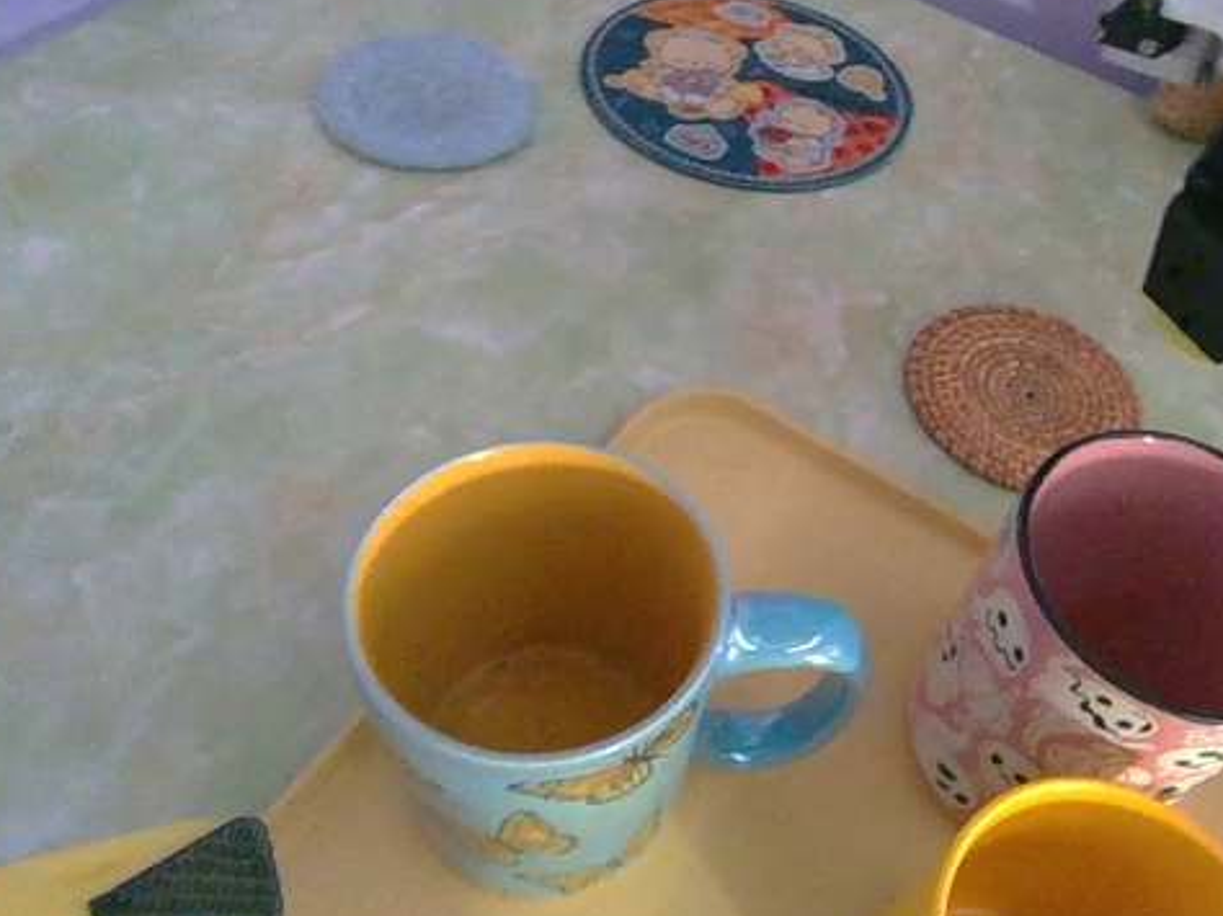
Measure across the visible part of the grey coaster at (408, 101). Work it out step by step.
Real span ≈ 10.4 cm
Edge pixels: (316, 101), (532, 101)
Apparent span = 532 - 316 = 216 px
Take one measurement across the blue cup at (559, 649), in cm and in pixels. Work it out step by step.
Real span ≈ 8.3 cm
Edge pixels: (396, 749), (720, 552)
Apparent span = √((720 - 396)² + (749 - 552)²) = 379 px
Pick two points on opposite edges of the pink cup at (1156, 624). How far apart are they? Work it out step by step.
Real span ≈ 9.2 cm
Edge pixels: (1093, 437), (1208, 776)
Apparent span = √((1208 - 1093)² + (776 - 437)²) = 358 px
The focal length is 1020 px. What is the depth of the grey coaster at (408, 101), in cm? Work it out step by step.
Depth = focal length × real span / apparent span = 1020 × 10.4 / 216 = 49.1 cm
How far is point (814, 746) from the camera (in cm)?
29.5
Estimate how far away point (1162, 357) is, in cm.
47.9
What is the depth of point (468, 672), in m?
0.322
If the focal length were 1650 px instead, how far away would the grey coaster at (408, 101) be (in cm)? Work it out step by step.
Depth = focal length × real span / apparent span = 1650 × 10.4 / 216 = 79.4 cm
